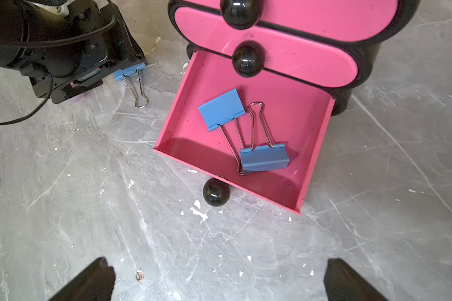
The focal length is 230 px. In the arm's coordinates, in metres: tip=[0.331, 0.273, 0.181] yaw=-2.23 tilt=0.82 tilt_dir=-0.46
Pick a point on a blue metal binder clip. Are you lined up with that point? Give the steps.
Blue metal binder clip: pixel (262, 158)
Going straight down, the gripper lands at: (246, 242)
Gap right in the picture ≈ 0.023 m
Gap up in the picture ≈ 0.083 m
Picture right, in the arm's axes = (cos(yaw), sin(yaw)) = (cos(-2.23), sin(-2.23)) = (-0.612, -0.790)
Picture up, in the arm's axes = (-sin(yaw), cos(yaw)) = (0.790, -0.612)
Move = gap right × picture right + gap up × picture up = 0.023 × (-0.612, -0.790) + 0.083 × (0.790, -0.612) = (0.051, -0.069) m
Goal = tip + move = (0.331, 0.273) + (0.051, -0.069) = (0.382, 0.204) m
Length of the move = √(0.051² + (-0.069)²) = 0.086 m
Lined up (within 0.02 m)? 0.086 ≥ 0.02, so no
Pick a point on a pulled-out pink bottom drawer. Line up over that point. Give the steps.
Pulled-out pink bottom drawer: pixel (299, 106)
Going straight down, the gripper lands at: (246, 242)
Gap right in the picture ≈ 0.069 m
Gap up in the picture ≈ 0.143 m
Picture right, in the arm's axes = (cos(yaw), sin(yaw)) = (cos(-2.23), sin(-2.23)) = (-0.612, -0.790)
Picture up, in the arm's axes = (-sin(yaw), cos(yaw)) = (0.790, -0.612)
Move = gap right × picture right + gap up × picture up = 0.069 × (-0.612, -0.790) + 0.143 × (0.790, -0.612) = (0.071, -0.142) m
Goal = tip + move = (0.331, 0.273) + (0.071, -0.142) = (0.402, 0.131) m
Length of the move = √(0.071² + (-0.142)²) = 0.159 m
Already lined up (within 0.02 m)? 0.159 ≥ 0.02, so no
